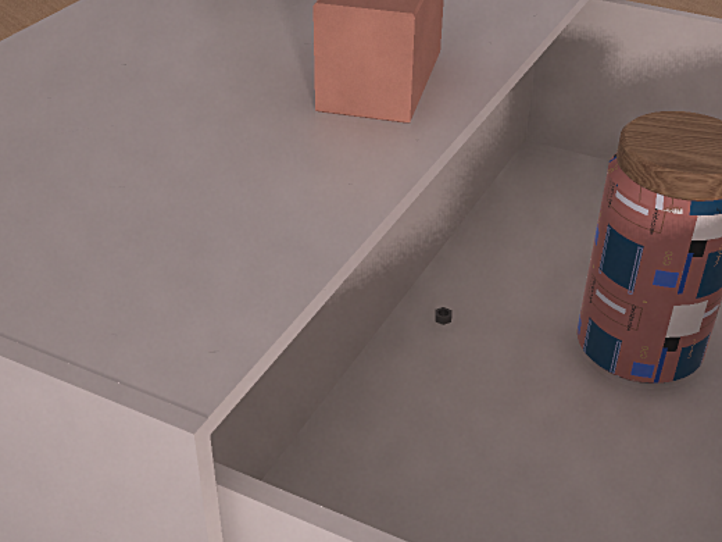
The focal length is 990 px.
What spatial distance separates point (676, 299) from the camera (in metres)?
0.502

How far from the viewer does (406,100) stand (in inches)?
17.64

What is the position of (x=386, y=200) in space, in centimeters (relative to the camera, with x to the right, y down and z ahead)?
(1.1, -2.9, 40.4)

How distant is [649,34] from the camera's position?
674mm

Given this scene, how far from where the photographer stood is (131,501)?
0.338m

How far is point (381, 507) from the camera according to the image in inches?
18.66

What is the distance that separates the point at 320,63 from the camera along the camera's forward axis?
448 mm

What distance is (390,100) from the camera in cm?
45.0

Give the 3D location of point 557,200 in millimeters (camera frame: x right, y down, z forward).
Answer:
(138, -49, 694)

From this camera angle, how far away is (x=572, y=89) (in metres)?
0.722
